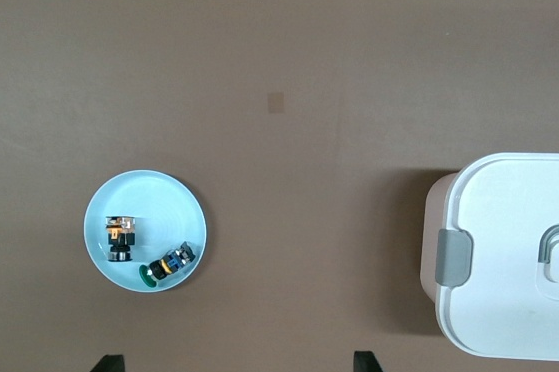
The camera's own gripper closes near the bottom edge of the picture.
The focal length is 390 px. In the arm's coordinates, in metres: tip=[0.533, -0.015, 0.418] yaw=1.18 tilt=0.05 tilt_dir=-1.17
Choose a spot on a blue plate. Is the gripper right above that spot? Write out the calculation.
Blue plate: pixel (168, 213)
Spot straight below the gripper: (268, 222)
Error right in the image: about -0.152 m
Error up in the image: about 0.017 m
Image right, in the arm's axes = (cos(yaw), sin(yaw)) = (cos(1.18), sin(1.18)) = (0.381, 0.925)
Image up, in the arm's axes = (-sin(yaw), cos(yaw)) = (-0.925, 0.381)
Move = error right * image right + error up * image up = -0.152 * (0.381, 0.925) + 0.017 * (-0.925, 0.381) = (-0.074, -0.134) m
Target = tip + move = (0.533, -0.015) + (-0.074, -0.134) = (0.459, -0.149) m
Distance to move = sqrt((-0.074)^2 + (-0.134)^2) = 0.153 m
Lined up (within 0.02 m)? 0.153 >= 0.02, so no
